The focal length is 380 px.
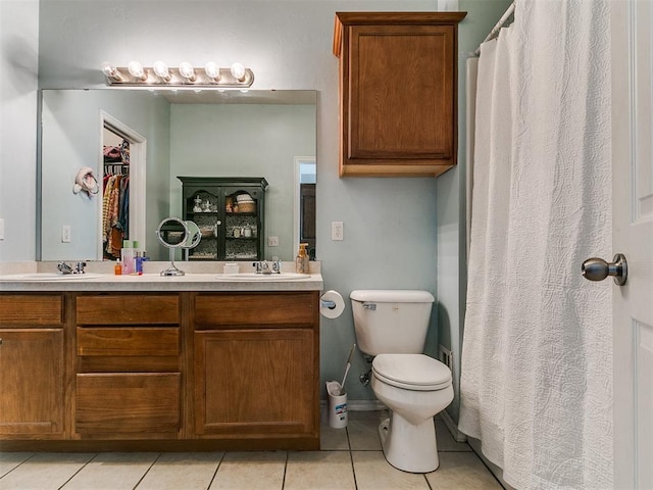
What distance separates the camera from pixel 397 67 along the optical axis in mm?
1903

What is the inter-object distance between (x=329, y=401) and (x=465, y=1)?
87.5 inches

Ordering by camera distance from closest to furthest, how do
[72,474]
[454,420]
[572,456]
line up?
[572,456] → [72,474] → [454,420]

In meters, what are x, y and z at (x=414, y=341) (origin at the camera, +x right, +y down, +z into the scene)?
(0.48, 0.52, 2.03)

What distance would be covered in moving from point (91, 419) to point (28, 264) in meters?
1.05

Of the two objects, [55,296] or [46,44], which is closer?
[55,296]

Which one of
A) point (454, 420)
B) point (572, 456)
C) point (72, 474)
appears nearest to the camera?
point (572, 456)

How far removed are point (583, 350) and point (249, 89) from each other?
6.76ft

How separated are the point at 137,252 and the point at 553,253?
210 cm

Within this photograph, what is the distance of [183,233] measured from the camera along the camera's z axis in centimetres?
221

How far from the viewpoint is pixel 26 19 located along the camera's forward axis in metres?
2.15

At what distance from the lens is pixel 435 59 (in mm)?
1899

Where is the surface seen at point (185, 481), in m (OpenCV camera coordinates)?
(-0.59, 0.99, 1.57)

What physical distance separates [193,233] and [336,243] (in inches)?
33.6

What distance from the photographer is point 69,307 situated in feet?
5.59

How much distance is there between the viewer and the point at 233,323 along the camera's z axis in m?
1.71

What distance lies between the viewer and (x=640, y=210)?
2.14 ft

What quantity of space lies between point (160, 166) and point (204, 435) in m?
1.49

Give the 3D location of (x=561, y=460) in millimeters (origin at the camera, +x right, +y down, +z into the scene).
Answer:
(686, 629, 1094)

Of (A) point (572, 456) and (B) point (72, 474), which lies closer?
(A) point (572, 456)

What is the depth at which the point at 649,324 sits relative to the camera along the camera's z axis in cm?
62

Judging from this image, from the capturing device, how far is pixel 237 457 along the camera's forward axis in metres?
1.74

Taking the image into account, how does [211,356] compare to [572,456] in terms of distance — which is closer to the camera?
[572,456]
